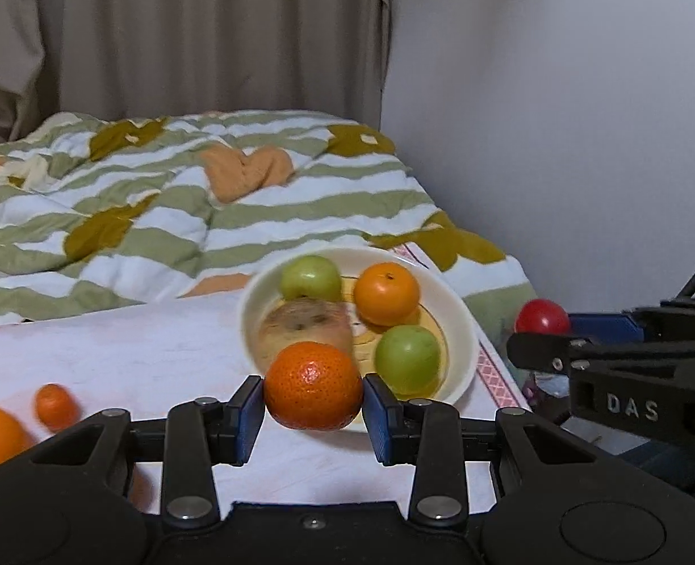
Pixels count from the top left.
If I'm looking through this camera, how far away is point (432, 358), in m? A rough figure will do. 0.31 metres.
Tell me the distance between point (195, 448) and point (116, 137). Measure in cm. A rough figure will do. 118 centimetres.
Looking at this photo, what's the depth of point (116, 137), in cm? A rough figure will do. 100 centimetres.
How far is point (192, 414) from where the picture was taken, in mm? 99 millimetres.
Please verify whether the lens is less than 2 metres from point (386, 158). Yes.
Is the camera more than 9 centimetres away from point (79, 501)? No.
